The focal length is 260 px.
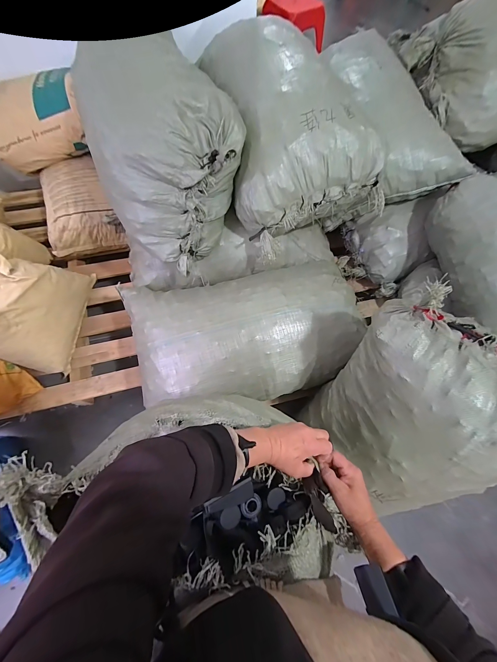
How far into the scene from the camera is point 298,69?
29.92 inches

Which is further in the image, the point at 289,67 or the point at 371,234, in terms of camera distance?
the point at 371,234

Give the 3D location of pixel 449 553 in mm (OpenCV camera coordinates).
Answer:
(830, 917, 1084)

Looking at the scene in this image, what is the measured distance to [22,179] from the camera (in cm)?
177.9

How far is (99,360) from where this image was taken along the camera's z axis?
114.4 cm

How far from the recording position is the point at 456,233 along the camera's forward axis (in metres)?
0.916

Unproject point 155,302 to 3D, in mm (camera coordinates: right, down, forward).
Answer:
(-309, -95, 872)

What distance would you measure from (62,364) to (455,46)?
1.882 m

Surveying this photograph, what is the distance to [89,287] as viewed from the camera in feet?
4.156

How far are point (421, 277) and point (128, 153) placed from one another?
3.663 feet

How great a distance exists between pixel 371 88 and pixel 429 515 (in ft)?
5.735

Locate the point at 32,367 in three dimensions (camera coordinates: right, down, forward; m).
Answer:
(-0.858, 0.144, 1.043)

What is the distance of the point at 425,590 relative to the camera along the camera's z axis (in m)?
0.315

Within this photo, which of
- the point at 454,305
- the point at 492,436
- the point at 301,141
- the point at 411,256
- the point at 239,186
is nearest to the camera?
the point at 492,436

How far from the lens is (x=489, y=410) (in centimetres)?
48.1

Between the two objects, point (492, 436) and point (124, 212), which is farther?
point (124, 212)

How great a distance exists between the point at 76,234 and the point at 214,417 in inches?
45.25

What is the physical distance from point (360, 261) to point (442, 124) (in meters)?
0.561

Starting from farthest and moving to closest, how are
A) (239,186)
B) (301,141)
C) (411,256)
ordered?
1. (411,256)
2. (239,186)
3. (301,141)

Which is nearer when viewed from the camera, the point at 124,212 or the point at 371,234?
the point at 124,212

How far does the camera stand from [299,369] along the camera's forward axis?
84.2 centimetres

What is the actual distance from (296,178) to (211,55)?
2.060 ft

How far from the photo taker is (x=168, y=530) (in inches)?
8.28
